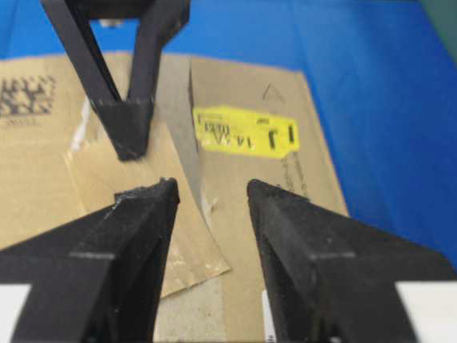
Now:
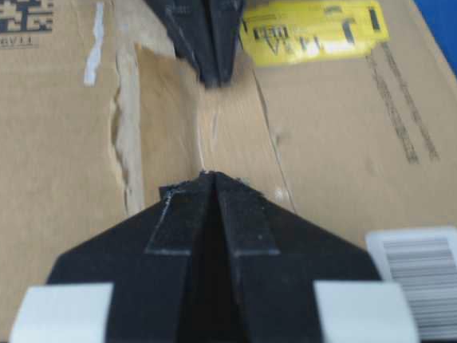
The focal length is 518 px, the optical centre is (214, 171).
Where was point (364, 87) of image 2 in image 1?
[277, 179]
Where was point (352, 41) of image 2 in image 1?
[273, 146]
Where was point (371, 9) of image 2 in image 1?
[290, 126]
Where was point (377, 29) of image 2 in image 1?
[292, 141]
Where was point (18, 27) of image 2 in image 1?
[27, 110]
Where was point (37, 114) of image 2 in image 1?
[32, 175]
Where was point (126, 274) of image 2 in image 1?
on the gripper
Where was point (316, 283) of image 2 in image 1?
on the gripper
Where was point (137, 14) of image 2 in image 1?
hidden
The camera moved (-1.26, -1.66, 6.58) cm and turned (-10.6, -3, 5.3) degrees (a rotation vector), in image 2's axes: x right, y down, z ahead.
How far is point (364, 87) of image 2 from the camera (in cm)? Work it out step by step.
Match in image 1: (277, 179)
Lens distortion: small
With the camera's turn undone = (277, 179) rotated by (10.6, 3, -5.3) degrees = (302, 75)
Parallax in x = 302 - 364 = -62 px
Pixels from centre = 302 - 214 = 88 px
Depth = (focal length * move right - pixels from centre * move ahead) / parallax = (518 * (-1.26) - 88 * 6.58) / (-62) = (-652.68 - 579.04) / (-62) = -1231.72 / (-62) = 19.9 cm
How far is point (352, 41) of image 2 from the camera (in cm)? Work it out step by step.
Match in image 1: (273, 146)
Lens distortion: small
With the camera's turn undone = (273, 146) rotated by (10.6, 3, -5.3) degrees = (296, 41)
Parallax in x = 296 - 352 = -56 px
Pixels from centre = 296 - 214 = 82 px
Depth = (focal length * move right - pixels from centre * move ahead) / parallax = (518 * (-1.26) - 82 * 6.58) / (-56) = (-652.68 - 539.56) / (-56) = -1192.24 / (-56) = 21.3 cm
